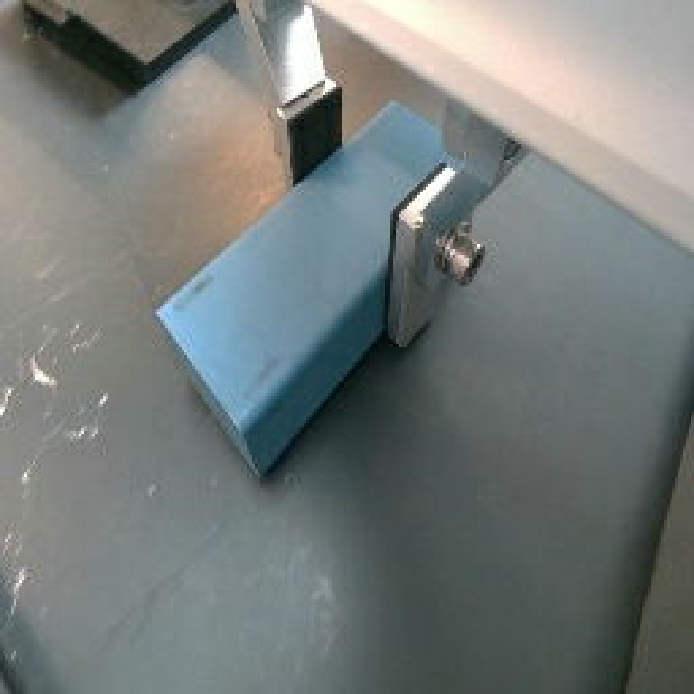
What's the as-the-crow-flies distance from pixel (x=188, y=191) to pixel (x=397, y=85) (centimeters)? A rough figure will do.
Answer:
The distance is about 11cm.
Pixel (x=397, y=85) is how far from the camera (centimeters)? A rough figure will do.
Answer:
20cm, roughly.
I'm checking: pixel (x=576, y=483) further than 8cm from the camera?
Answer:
Yes.
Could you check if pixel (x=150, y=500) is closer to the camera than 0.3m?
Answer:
Yes.
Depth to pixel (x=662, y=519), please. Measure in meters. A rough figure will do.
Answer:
Around 0.12m.
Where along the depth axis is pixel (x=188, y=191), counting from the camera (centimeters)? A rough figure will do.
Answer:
Maybe 18cm.
